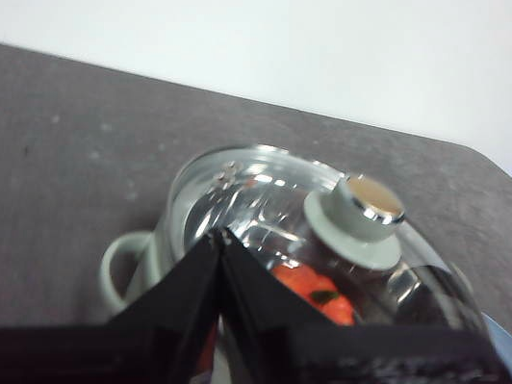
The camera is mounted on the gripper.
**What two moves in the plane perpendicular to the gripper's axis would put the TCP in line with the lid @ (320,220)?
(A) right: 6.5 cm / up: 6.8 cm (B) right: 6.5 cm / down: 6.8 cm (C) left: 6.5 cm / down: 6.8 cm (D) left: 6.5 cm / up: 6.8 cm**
B

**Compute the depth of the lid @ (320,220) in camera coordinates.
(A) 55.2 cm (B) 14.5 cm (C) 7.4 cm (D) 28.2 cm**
D

